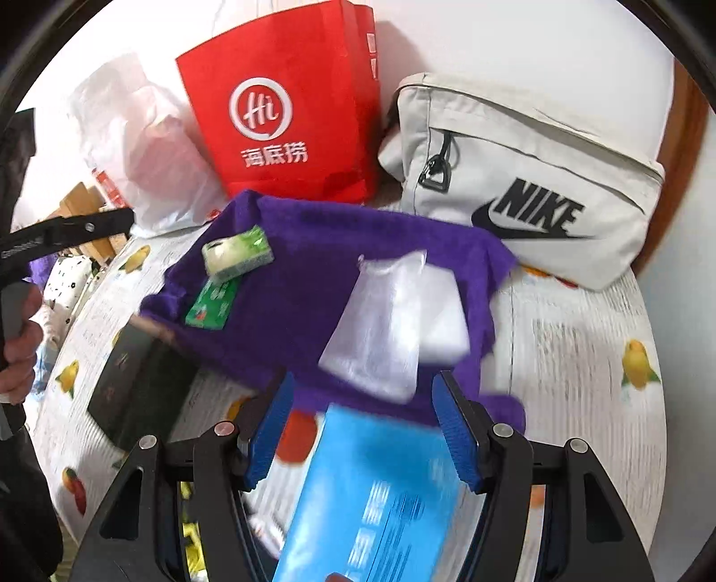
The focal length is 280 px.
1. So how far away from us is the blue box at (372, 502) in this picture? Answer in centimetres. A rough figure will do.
Estimated at 12 cm.
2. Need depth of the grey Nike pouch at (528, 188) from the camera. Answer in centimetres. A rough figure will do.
Close to 21 cm.
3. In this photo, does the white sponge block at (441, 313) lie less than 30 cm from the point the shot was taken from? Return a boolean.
true
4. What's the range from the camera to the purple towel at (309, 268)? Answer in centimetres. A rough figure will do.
Estimated at 29 cm.
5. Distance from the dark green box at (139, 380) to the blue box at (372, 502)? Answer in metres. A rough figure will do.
Just about 0.20 m.
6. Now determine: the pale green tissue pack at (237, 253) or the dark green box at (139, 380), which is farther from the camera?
It's the pale green tissue pack.
